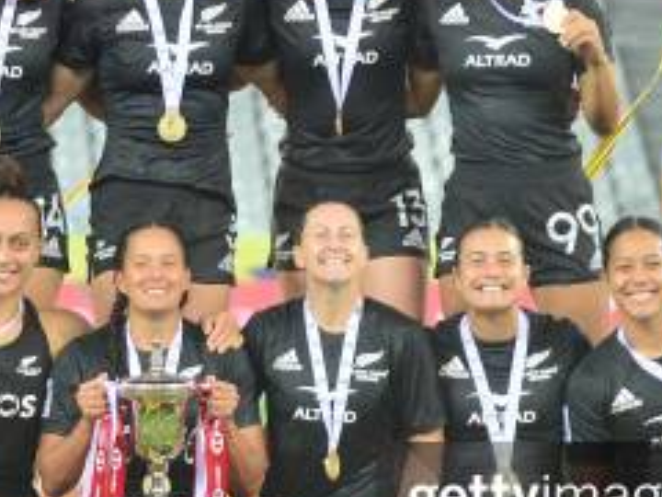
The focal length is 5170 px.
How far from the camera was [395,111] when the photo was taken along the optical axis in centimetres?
1233

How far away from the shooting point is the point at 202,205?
12.1 metres

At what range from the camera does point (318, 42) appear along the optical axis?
12.1 metres

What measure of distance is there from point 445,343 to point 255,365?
408 millimetres

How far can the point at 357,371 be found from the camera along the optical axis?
1074cm

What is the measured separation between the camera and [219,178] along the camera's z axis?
39.9 ft

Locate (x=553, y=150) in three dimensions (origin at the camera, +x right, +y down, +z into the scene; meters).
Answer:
(0.52, -0.23, 12.05)

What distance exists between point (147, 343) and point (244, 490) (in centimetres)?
37

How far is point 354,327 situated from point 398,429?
0.76 feet

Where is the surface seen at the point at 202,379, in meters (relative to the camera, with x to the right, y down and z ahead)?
(-0.26, 0.26, 10.42)

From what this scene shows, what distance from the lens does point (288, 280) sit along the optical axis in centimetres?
1241

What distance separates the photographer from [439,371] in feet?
35.7

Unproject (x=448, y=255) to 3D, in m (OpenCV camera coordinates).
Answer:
(0.27, 0.02, 11.90)

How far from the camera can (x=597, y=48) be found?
461 inches

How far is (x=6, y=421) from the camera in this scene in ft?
35.3

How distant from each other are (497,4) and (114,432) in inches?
80.2

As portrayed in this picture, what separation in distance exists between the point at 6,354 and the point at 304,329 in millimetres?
629

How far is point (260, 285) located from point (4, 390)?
20250 mm
